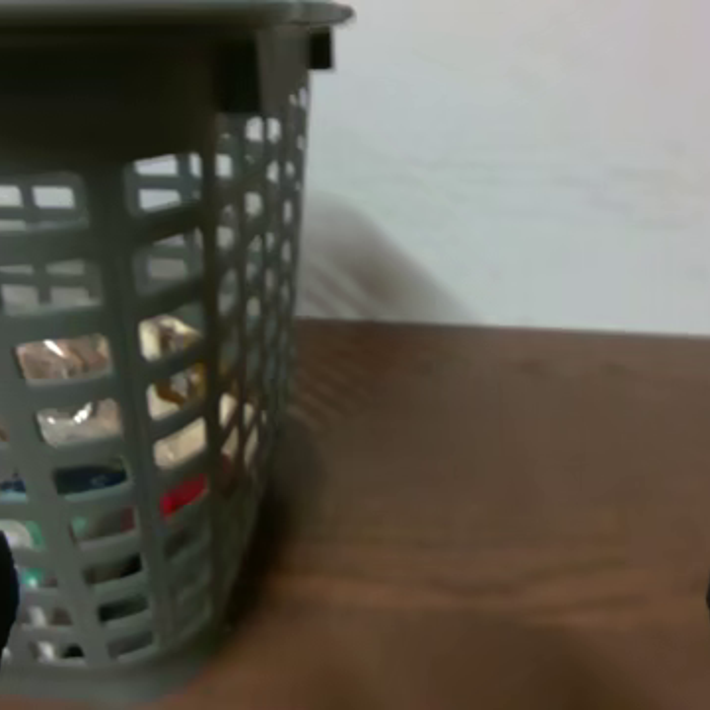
Which direction along each gripper axis, and how far, to get the fingertips on the basket seen at (24, 158)? Use a full sentence.

For the tool tip to get to the basket seen at (24, 158), move it 7.7 centimeters left, 5.1 centimeters up and 7.5 centimeters forward.

